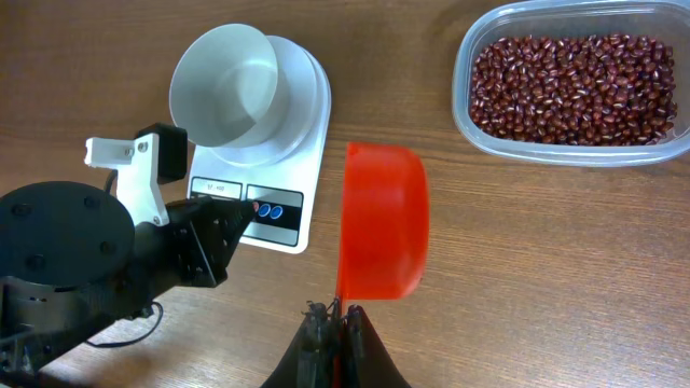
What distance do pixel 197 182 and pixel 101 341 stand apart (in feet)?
0.79

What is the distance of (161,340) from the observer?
40.4 centimetres

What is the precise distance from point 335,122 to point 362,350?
0.33 meters

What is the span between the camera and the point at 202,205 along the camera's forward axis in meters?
0.27

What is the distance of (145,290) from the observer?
0.24 metres

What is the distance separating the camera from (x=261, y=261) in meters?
0.38

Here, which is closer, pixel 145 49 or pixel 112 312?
pixel 112 312

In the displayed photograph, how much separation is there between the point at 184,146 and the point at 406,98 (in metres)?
0.21

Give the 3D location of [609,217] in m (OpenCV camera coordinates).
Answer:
(0.219, 0.019, 0.284)

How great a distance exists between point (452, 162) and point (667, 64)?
0.544 ft

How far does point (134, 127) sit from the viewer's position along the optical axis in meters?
0.47

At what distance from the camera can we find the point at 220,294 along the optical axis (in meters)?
0.39

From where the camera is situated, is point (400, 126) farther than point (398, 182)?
Yes

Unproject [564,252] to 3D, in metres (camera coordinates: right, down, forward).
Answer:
(0.186, 0.049, 0.290)

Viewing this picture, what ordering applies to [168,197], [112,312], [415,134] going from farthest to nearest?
1. [168,197]
2. [415,134]
3. [112,312]

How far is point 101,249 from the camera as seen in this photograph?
16.9 centimetres

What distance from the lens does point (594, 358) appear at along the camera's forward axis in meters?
0.27
